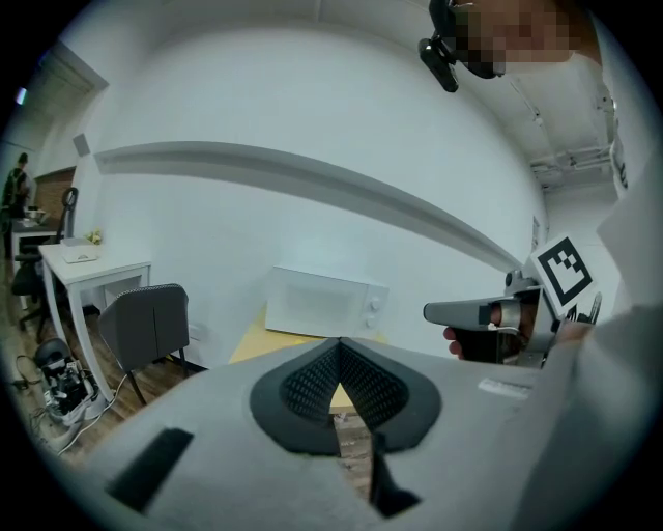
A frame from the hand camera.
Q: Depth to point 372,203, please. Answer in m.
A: 0.869 m
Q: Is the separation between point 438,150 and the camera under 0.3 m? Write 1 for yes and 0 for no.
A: 0
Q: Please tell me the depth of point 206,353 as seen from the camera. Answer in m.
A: 0.825 m
